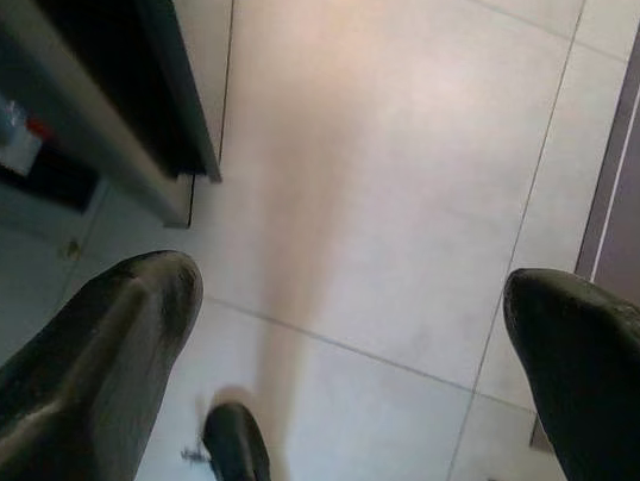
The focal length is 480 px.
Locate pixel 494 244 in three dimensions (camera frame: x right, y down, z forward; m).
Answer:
(0.253, 0.006, 0.706)

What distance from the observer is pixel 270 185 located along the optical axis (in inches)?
26.23

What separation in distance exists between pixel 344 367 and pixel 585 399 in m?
0.602

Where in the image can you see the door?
(154, 124)

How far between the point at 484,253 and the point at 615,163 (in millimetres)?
248

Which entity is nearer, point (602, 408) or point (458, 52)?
point (602, 408)

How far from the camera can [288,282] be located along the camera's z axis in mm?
657

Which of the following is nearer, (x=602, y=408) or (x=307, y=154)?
(x=602, y=408)

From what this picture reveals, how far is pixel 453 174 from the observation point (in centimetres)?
70.6

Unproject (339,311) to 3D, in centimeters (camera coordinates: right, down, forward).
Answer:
(2.7, 9.7, 66.5)

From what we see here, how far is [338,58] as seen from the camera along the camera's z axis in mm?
700

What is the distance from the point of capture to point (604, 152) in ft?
2.422

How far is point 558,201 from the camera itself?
2.381ft

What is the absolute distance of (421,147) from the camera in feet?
2.306

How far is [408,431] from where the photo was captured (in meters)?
0.667

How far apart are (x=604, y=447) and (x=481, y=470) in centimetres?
68.5

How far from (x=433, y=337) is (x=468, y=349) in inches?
2.11
